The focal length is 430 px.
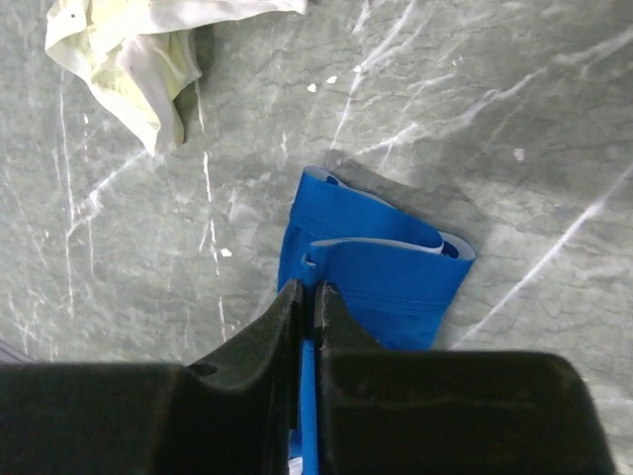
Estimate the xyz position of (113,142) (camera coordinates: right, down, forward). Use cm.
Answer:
(-13.1, -6.2, 28.0)

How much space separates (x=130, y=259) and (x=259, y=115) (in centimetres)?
17.9

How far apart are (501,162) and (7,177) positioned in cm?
39.2

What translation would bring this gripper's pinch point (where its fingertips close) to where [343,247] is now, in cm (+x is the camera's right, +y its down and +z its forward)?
(1.1, -1.4, 1.6)

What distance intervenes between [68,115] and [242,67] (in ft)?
0.51

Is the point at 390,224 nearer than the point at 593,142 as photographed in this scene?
No

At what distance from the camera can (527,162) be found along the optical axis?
163mm

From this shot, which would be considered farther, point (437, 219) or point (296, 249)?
point (296, 249)

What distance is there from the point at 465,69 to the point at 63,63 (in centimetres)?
23.0

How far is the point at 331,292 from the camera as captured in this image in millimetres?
132

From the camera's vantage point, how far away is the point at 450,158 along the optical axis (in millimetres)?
177

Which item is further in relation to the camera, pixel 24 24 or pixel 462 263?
pixel 24 24

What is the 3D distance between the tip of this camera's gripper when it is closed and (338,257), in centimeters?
2.0

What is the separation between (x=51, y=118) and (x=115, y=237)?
9.3 cm

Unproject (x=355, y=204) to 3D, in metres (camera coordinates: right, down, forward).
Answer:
(0.018, -0.015, 0.196)

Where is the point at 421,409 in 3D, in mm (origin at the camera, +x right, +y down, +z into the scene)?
(8, 13, 32)

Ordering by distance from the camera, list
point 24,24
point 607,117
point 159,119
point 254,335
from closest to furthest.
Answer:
point 254,335
point 607,117
point 159,119
point 24,24

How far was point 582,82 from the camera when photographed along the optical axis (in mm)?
143

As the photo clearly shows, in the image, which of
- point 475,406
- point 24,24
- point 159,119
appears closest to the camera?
point 475,406

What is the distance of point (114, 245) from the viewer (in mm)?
332

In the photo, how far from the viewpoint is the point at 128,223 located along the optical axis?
310mm

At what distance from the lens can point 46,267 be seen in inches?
16.00

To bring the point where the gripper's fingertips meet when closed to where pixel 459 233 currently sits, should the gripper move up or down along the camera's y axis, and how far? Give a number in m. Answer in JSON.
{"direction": "up", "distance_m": 0.020}

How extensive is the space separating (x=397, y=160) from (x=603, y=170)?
7.9 cm

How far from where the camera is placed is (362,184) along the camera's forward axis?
0.20 metres

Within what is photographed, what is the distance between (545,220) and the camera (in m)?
0.17

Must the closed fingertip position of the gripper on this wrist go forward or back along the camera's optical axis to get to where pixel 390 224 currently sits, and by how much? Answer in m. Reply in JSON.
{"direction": "forward", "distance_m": 0.044}
